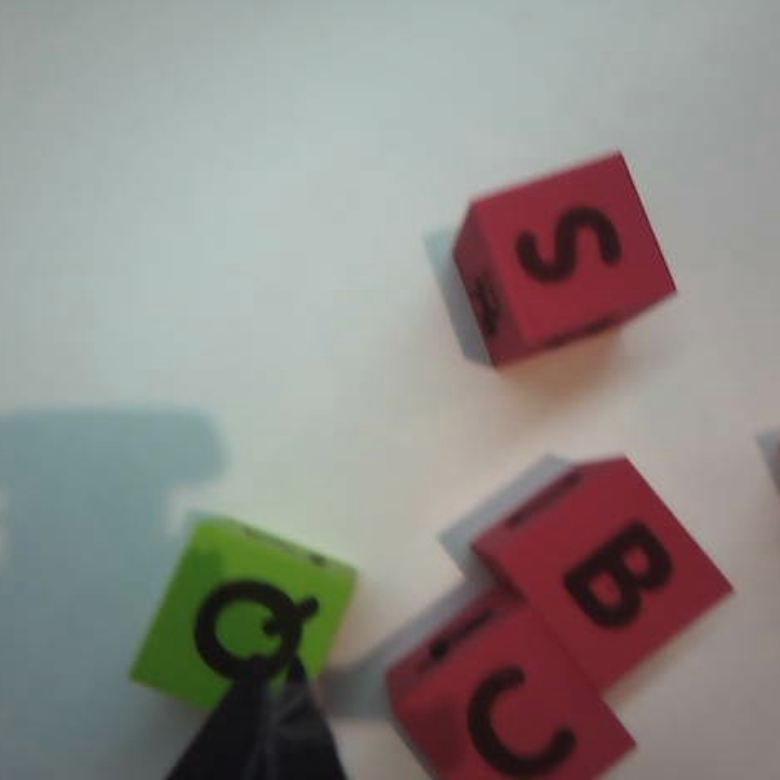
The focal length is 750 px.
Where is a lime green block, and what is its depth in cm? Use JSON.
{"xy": [250, 593], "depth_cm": 22.2}
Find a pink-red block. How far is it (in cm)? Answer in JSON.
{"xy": [595, 552], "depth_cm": 22.3}
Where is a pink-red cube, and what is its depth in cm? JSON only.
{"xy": [492, 701], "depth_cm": 21.7}
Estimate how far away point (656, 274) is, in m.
0.23
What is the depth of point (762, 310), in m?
0.28
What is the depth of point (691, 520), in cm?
27.3
